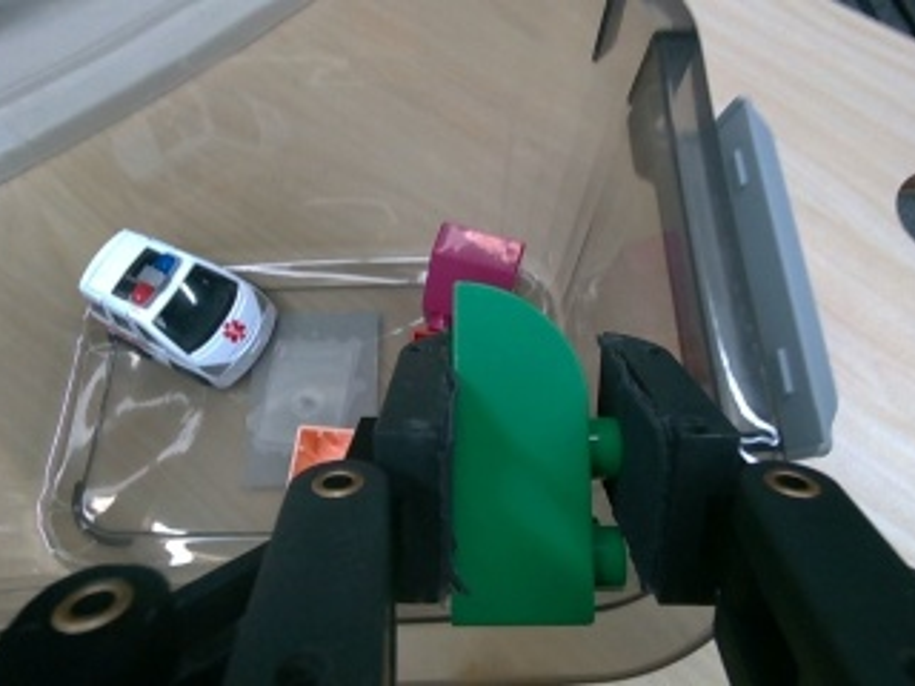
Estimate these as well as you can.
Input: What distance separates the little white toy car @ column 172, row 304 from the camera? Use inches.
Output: 8.5 inches.
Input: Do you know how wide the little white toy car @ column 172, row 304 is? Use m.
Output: 0.040 metres.
